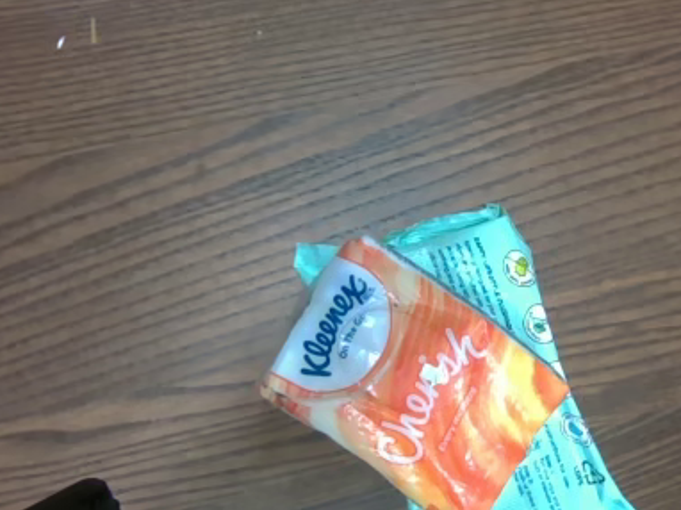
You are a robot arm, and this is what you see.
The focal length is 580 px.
Query: To be centred horizontally in the shot, must the teal packet move to the right or to the left?
Result: left
Query: in the photo, does the teal packet have to go down or up to get to the orange Kleenex pack?
Result: down
Query: Assess: is the orange Kleenex pack too wide for a finger spread of 2.7 centimetres?
Result: yes
